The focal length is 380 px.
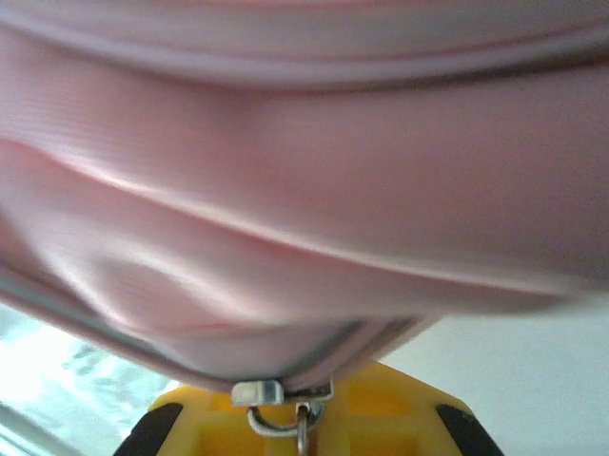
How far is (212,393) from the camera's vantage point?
0.220 ft

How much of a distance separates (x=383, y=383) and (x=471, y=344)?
2.83 inches

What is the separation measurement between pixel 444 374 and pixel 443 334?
0.060ft

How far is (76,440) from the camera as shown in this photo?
0.24 meters

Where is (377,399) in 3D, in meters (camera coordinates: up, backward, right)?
(-0.033, -0.072, 0.014)

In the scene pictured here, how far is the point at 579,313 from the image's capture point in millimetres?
112

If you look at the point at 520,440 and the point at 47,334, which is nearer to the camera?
the point at 520,440

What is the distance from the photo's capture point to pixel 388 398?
0.230 feet

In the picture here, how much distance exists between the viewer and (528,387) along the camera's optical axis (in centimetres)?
12.8

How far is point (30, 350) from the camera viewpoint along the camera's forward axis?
0.21 m

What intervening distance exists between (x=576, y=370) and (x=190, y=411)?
12.4 cm

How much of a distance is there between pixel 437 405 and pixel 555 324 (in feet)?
0.26

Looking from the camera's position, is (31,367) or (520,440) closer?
(520,440)

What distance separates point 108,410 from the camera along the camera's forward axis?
21.5 cm

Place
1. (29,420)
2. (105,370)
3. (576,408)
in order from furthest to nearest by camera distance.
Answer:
(29,420) → (105,370) → (576,408)

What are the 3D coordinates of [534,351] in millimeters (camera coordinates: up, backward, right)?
(-41, -122, 76)

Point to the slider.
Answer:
(259, 391)

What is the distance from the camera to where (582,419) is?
0.416 feet
